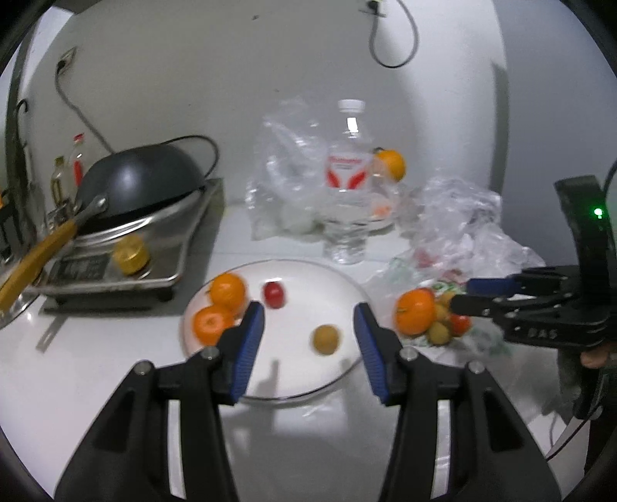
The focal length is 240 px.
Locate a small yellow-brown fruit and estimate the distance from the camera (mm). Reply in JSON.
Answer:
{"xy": [326, 339], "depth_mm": 181}

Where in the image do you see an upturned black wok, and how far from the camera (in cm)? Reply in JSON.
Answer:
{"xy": [139, 185], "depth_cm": 29.0}

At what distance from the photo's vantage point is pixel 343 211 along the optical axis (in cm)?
30.0

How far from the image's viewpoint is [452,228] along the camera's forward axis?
0.926ft

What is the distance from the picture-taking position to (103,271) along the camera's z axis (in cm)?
18.9

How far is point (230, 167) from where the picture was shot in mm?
566

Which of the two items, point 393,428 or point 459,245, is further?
point 459,245

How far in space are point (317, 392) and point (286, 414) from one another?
0.036m

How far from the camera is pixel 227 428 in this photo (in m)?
0.130

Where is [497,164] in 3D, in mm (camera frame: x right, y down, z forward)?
(798, -353, 696)

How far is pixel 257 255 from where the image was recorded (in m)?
0.362

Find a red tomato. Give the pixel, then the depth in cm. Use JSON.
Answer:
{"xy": [275, 294], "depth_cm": 23.3}

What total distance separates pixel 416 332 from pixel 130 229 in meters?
0.358

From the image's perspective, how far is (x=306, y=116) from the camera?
0.403 metres

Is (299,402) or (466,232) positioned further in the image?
(466,232)

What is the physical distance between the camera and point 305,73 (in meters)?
0.484

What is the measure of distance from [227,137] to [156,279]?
0.463m

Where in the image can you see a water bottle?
(349,185)

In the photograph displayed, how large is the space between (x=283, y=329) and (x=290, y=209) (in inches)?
8.58

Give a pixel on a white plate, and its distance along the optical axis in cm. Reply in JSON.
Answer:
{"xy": [305, 270], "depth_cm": 27.2}

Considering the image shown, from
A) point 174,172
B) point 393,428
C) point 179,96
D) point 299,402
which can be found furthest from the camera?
point 179,96

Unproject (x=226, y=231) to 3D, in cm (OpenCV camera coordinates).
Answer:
(-15.9, -3.6, 44.8)
